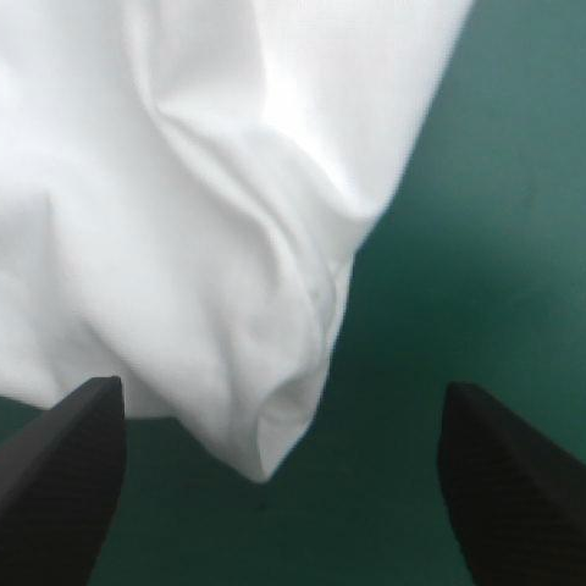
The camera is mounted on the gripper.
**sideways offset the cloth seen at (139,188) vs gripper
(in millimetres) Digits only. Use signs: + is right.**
-31

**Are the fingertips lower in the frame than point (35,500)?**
no

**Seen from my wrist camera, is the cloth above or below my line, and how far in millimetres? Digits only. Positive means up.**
+43

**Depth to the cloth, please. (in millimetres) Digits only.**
129

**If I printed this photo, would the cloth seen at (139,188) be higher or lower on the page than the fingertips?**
higher

